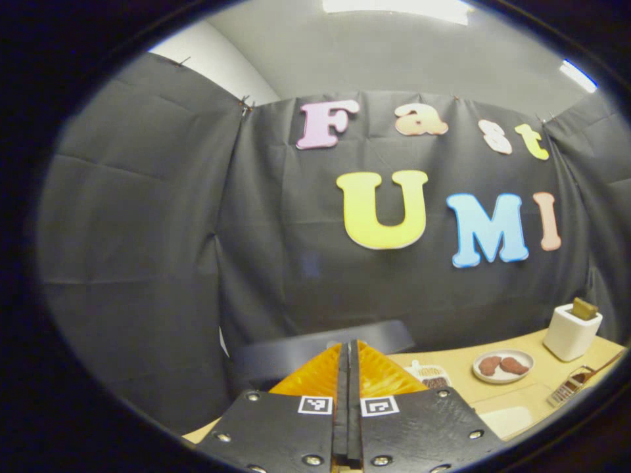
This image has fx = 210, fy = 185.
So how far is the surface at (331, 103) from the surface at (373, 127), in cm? 32.8 centimetres
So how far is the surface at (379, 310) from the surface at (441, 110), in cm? 115.2 centimetres
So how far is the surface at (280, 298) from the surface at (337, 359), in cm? 72.6 centimetres
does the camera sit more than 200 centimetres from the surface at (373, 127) no
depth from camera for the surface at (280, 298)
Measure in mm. 800 millimetres
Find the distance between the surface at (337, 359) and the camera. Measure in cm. 11.6 centimetres
